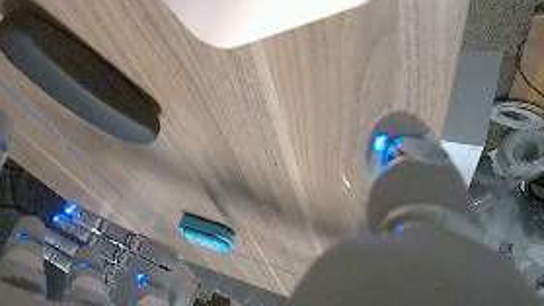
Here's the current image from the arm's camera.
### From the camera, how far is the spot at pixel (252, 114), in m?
About 0.36 m.

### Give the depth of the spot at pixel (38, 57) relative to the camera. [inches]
About 13 in.

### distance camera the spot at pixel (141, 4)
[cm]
About 29 cm.

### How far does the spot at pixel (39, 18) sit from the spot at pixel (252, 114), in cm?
About 19 cm.

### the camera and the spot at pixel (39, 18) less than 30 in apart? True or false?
True.

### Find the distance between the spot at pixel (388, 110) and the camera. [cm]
About 31 cm.

